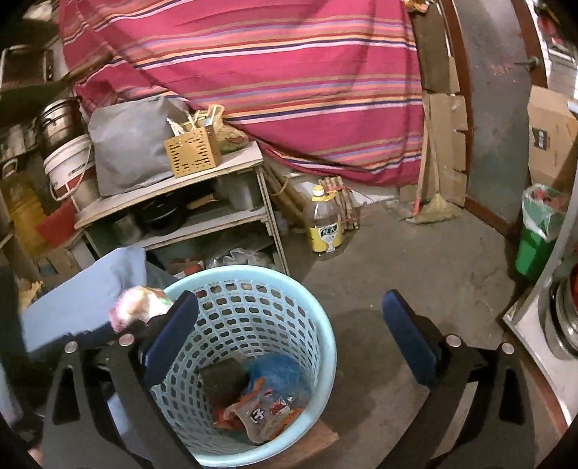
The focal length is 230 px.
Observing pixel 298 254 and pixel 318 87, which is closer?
pixel 318 87

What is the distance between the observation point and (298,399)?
272 millimetres

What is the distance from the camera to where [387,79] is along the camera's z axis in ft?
2.86

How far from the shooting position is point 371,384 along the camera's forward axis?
55.5 cm

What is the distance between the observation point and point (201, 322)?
32.0cm

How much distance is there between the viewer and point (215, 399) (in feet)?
0.98

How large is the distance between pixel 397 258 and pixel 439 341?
3.296 ft

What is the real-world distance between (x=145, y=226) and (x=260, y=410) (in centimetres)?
80.0

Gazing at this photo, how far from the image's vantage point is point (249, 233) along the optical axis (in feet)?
3.44

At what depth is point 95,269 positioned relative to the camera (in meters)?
0.40

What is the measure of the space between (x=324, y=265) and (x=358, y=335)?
38.7 centimetres

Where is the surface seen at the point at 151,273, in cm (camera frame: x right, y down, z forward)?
(-30.7, 9.0, 43.7)

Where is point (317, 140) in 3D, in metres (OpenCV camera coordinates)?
(0.130, -0.436, 0.987)

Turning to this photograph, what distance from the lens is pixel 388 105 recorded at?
94.9 centimetres

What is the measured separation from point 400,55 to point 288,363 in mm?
1370

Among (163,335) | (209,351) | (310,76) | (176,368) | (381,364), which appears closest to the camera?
(163,335)

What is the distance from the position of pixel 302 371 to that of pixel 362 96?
110.9cm

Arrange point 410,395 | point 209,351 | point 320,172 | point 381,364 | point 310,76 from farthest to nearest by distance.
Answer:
point 320,172 → point 310,76 → point 381,364 → point 410,395 → point 209,351

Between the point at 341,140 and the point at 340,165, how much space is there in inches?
5.40

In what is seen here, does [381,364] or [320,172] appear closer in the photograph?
[381,364]

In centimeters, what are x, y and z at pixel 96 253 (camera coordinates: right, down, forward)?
(-78.0, 8.3, 67.8)

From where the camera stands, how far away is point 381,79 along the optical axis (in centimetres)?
87.0

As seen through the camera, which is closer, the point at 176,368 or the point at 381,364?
the point at 176,368
